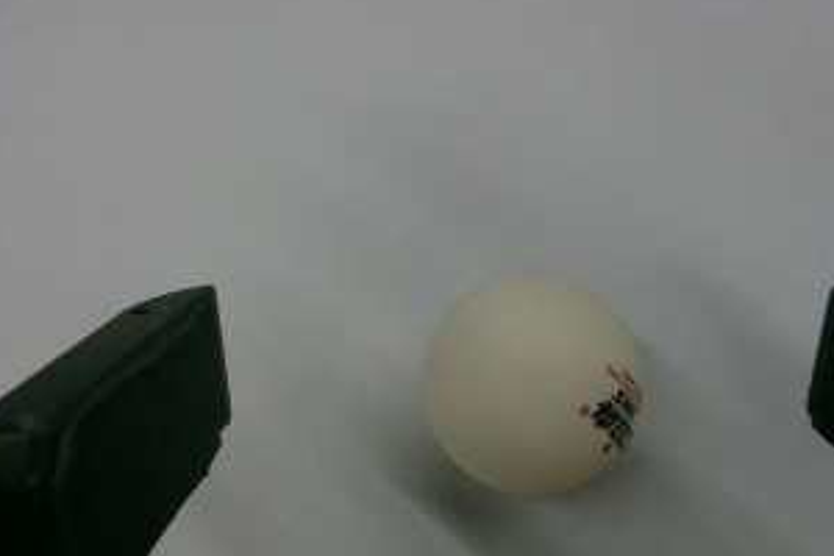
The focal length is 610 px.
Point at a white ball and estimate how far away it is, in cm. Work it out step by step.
Pixel: (535, 360)
Endpoints: (533, 276), (533, 493)
Size in pixels = 493 - 276 = 217 px
Actual size ≈ 3.6 cm
Depth = focal length × actual size / size in pixels = 610 × 3.6 / 217 = 10.1 cm
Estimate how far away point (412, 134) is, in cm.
16.1
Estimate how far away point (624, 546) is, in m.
0.116
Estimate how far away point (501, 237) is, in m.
0.146
